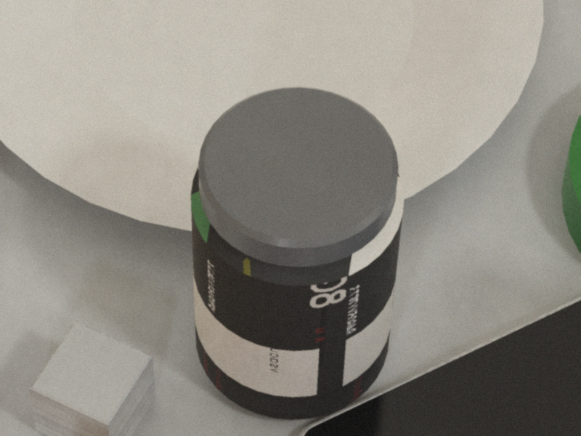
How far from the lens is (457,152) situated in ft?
2.737

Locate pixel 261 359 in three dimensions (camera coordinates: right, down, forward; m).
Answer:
(-0.010, 0.050, 0.747)

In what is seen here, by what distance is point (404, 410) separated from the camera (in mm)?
779

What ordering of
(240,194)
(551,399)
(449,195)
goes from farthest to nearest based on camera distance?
1. (449,195)
2. (551,399)
3. (240,194)

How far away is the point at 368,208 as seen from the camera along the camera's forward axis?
69.9 centimetres

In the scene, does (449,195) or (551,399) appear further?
(449,195)

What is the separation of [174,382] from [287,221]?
12.3 centimetres

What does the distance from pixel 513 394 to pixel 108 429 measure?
15.0 centimetres

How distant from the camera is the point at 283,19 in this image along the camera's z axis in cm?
89.0

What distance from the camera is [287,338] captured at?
0.733 meters

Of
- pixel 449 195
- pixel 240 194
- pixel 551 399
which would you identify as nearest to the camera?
pixel 240 194

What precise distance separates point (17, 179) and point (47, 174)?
0.026 meters

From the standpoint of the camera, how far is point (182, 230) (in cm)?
83.3

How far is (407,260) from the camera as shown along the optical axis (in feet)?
2.713

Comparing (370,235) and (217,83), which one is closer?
(370,235)

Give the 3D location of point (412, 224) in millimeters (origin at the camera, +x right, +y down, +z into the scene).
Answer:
(48, 2, 837)

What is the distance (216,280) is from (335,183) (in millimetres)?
55

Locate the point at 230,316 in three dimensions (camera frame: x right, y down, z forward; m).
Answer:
(-0.021, 0.034, 0.735)

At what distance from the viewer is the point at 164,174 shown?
2.736 ft

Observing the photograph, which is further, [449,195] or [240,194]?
[449,195]

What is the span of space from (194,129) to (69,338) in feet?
0.417

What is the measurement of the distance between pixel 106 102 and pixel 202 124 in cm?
4.0

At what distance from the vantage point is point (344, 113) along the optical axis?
0.722 m
